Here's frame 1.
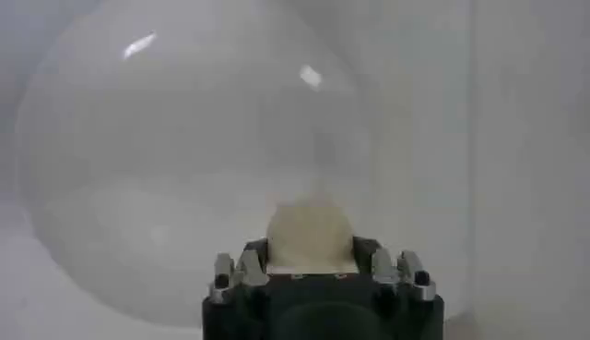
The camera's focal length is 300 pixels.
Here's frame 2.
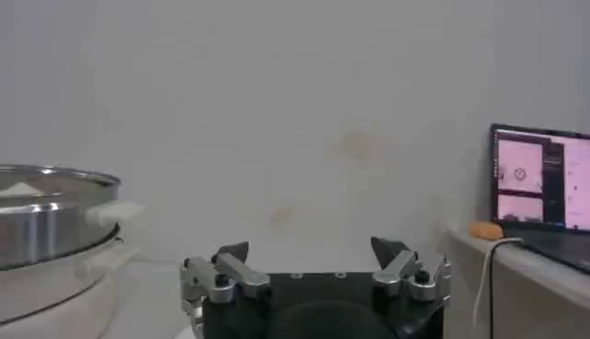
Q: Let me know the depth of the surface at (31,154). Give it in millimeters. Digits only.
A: 503
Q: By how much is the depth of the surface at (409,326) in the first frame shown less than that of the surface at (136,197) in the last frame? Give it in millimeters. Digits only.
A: 413
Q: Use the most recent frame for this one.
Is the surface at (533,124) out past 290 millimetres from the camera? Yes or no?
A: Yes
